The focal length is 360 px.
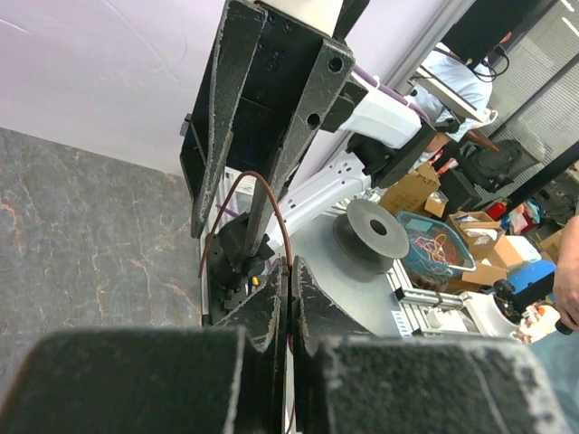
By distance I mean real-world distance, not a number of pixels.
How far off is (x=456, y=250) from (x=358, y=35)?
3.579 feet

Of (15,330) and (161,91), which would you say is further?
(161,91)

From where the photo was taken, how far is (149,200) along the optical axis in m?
0.684

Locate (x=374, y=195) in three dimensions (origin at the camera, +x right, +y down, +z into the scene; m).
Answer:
(0.226, -0.063, 1.019)

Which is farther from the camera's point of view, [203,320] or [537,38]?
[537,38]

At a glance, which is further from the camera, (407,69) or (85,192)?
(407,69)

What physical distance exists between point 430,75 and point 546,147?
13.259ft

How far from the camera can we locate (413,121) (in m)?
0.483

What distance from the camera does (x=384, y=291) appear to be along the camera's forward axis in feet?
2.893

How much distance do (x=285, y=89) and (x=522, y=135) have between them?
485.8 cm

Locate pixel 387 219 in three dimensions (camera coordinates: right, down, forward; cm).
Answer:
(25.7, 0.4, 98.8)

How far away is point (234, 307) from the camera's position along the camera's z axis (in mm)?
91

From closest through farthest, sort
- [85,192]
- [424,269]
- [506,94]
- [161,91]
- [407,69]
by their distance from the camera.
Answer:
[85,192] → [161,91] → [407,69] → [424,269] → [506,94]

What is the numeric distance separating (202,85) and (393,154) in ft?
1.238

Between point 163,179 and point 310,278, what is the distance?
0.691 metres

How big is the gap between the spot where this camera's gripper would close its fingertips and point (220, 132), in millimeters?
82

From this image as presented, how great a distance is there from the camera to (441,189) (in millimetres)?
3374

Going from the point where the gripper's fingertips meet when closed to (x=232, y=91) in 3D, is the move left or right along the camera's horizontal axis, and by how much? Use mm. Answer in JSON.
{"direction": "left", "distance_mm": 31}

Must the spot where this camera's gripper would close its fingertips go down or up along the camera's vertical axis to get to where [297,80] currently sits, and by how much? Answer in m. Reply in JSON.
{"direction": "up", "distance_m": 0.102}

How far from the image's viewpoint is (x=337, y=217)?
0.978m

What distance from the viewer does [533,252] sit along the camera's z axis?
2.886 meters

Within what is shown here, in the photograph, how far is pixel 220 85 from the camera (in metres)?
0.185

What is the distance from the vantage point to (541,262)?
2.716 meters

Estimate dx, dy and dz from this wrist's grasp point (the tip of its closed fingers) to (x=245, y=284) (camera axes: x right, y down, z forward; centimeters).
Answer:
(-8.7, 10.0, 48.8)

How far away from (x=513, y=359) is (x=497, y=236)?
9.100 ft

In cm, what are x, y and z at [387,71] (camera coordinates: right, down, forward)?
(19.8, -31.3, 75.6)

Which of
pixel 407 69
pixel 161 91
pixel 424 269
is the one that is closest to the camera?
pixel 161 91
